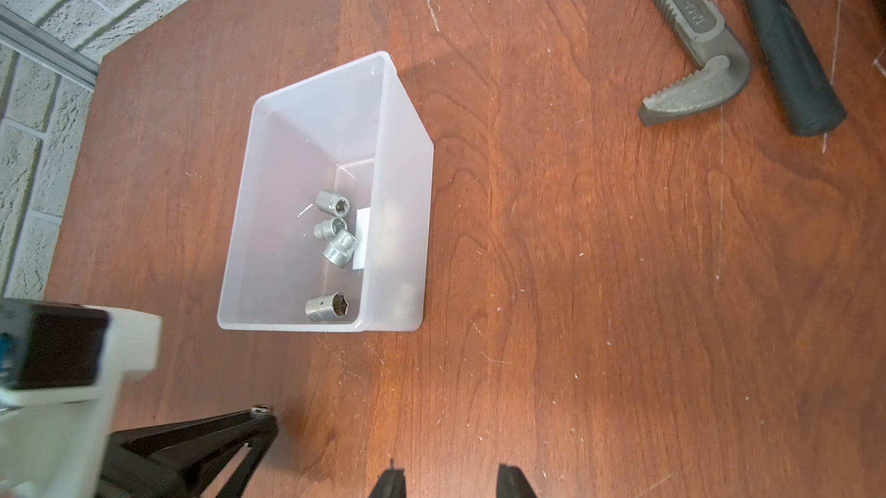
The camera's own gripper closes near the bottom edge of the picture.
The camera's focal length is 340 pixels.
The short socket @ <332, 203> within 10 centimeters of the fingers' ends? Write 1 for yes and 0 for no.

0

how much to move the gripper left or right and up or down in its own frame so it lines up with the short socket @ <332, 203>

left 9.4 centimeters / up 3.0 centimeters

